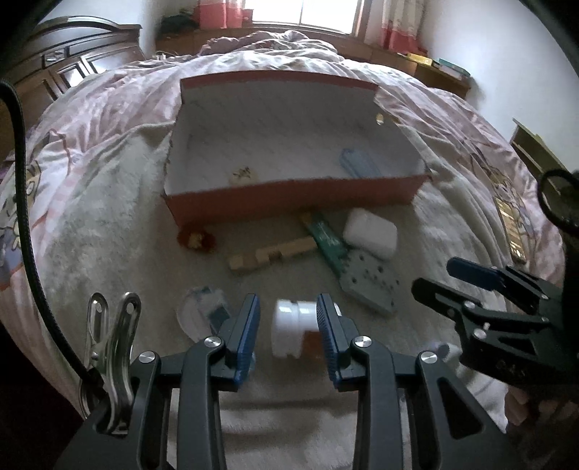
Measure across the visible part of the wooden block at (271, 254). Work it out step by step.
True size ≈ 7.8 cm
Edge pixels: (228, 267), (316, 242)
Apparent size = √((316 - 228)² + (267 - 242)²) = 91 px
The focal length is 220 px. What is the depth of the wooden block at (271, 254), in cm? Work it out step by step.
Depth = focal length · true size / apparent size = 220 · 7.8 / 91 = 18.9 cm
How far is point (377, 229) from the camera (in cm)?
20.2
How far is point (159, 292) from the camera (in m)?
0.16
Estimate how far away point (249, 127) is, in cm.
28.6
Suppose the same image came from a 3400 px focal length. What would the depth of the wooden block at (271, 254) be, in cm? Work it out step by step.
Depth = focal length · true size / apparent size = 3400 · 7.8 / 91 = 291.4 cm
